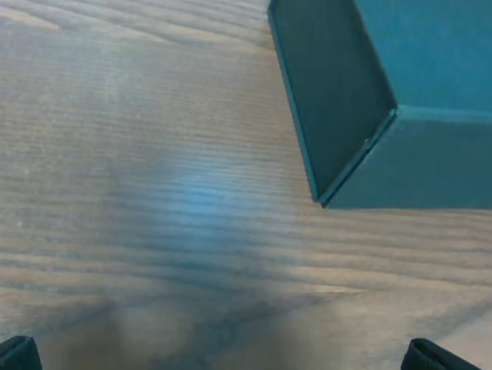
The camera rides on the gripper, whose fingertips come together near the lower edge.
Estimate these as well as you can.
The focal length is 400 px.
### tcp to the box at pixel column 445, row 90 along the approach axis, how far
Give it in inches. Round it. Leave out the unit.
4

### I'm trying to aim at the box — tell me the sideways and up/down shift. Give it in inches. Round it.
4 to the right, then 2 up

